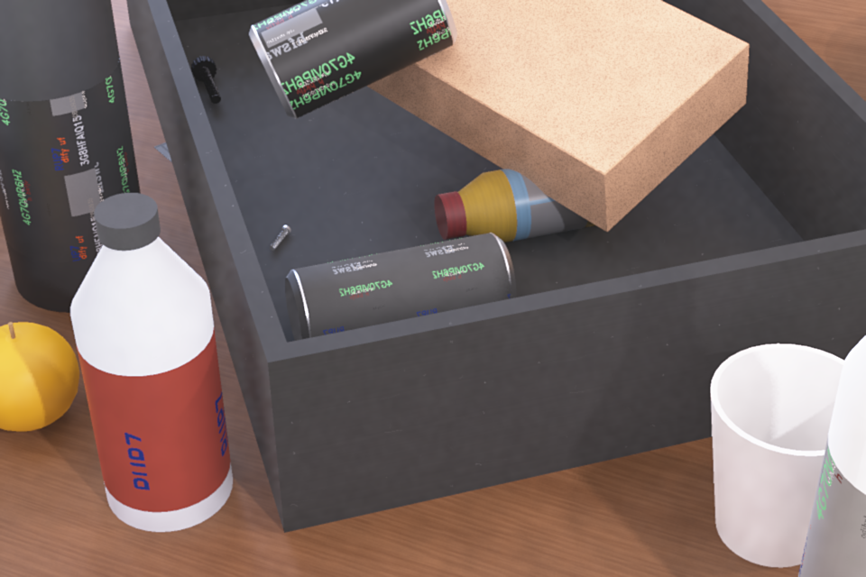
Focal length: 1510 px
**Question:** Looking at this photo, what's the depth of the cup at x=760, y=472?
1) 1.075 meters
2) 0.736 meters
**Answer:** 2) 0.736 meters

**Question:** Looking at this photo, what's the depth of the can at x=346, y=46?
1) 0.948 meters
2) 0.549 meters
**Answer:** 1) 0.948 meters

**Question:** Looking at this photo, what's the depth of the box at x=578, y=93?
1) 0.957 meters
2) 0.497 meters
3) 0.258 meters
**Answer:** 1) 0.957 meters

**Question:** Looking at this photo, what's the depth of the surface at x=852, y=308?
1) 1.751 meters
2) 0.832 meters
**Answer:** 2) 0.832 meters

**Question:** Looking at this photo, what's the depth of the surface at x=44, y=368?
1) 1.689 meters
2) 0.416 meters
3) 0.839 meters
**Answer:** 3) 0.839 meters

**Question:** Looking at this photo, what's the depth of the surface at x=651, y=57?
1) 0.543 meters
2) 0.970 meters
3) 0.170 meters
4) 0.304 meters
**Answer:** 2) 0.970 meters

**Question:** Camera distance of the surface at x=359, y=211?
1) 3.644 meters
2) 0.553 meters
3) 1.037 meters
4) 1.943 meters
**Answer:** 3) 1.037 meters

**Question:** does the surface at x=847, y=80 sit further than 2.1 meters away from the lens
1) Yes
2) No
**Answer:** 2) No

